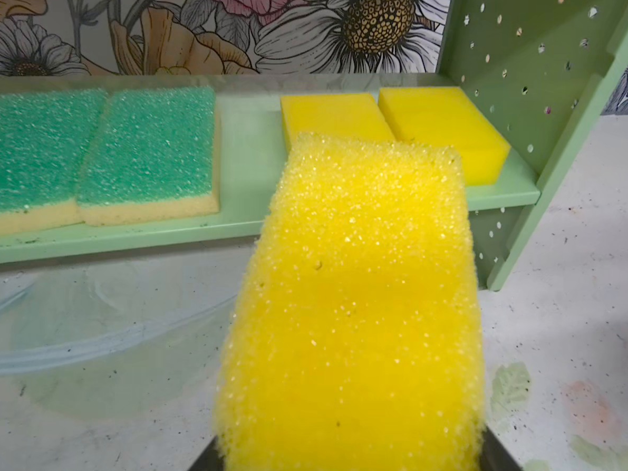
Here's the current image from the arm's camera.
Input: How far does the spot at pixel (164, 372) lie from the point of view of this shot in inches?
Output: 11.5 inches
Input: What distance is the spot at pixel (338, 169) from the camera at in inches?
Output: 5.3 inches
Input: What's the range from the camera to the spot at pixel (13, 172) in inches?
Output: 8.3 inches
Input: The spot at pixel (13, 172) is how far from the spot at pixel (324, 363) in inches?
Output: 8.4 inches
Input: How far does the camera sit from the spot at pixel (490, 229) in inches?
Output: 12.8 inches
Input: Compute the depth of the spot at pixel (324, 363) in camera coordinates. Answer in inches.
Output: 3.5 inches
Input: is the spot at pixel (286, 381) more distant from the lens than the spot at pixel (357, 182)
Answer yes or no.
Output: no
